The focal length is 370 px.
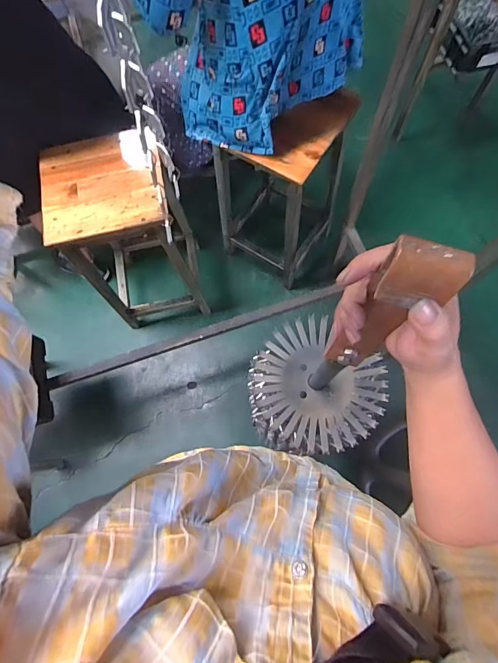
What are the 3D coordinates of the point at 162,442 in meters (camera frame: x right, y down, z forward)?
(-0.312, 0.400, 1.346)

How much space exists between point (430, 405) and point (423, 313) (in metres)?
0.120

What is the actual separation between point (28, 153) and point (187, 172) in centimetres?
63.6

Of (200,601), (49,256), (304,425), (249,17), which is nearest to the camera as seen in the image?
(200,601)

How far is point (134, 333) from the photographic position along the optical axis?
1488 mm

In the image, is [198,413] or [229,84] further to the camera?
[198,413]

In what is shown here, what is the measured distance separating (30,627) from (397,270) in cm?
23.3

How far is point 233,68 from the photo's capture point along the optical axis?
29.24 inches

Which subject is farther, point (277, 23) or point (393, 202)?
point (393, 202)

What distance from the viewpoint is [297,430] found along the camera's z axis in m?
0.572

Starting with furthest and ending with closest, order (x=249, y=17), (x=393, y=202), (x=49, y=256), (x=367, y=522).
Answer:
1. (x=393, y=202)
2. (x=49, y=256)
3. (x=249, y=17)
4. (x=367, y=522)

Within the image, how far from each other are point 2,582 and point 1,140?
0.947 metres

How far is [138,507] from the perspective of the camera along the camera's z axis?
20.3 centimetres

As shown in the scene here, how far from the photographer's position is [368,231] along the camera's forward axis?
1.865 meters

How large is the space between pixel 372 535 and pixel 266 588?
0.340 ft

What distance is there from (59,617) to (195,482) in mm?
105

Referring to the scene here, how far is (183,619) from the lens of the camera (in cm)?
17.3

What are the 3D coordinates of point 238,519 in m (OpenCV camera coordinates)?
(-0.007, 0.124, 0.245)

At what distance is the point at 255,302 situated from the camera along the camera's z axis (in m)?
1.459

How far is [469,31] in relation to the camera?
122.8 centimetres

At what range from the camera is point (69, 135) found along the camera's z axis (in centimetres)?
92.2

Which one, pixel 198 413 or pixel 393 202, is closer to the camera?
pixel 198 413

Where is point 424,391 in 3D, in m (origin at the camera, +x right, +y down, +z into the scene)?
(0.140, 0.048, 0.299)
